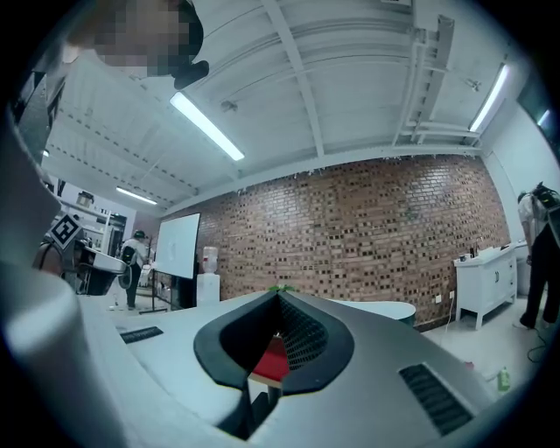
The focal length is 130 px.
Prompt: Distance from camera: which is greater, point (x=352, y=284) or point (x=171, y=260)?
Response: Point (x=171, y=260) is more distant.

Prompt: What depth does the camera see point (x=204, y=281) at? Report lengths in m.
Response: Roughly 2.17 metres from the viewpoint.

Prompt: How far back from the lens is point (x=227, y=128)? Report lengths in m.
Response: Around 2.04 metres.

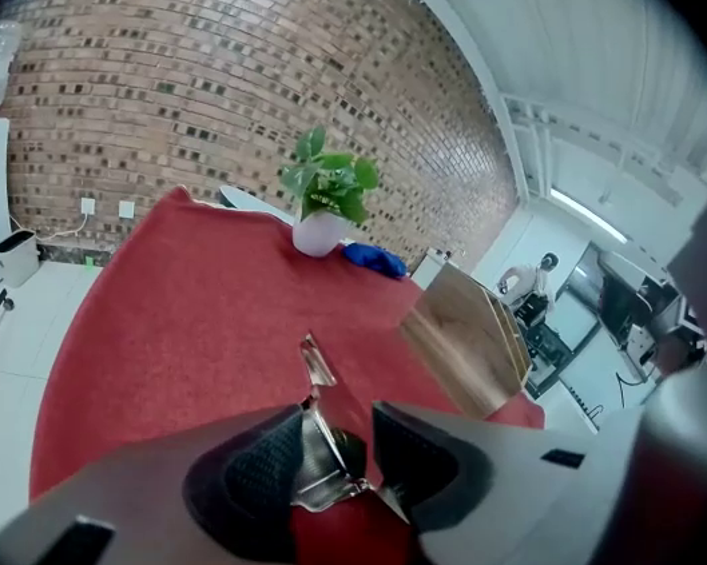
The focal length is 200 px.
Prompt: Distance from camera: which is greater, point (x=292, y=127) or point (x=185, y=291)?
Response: Point (x=292, y=127) is more distant.

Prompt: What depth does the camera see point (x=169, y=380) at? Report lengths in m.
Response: Roughly 0.11 metres from the viewpoint.

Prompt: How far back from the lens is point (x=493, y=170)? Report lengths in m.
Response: Around 2.62 metres.

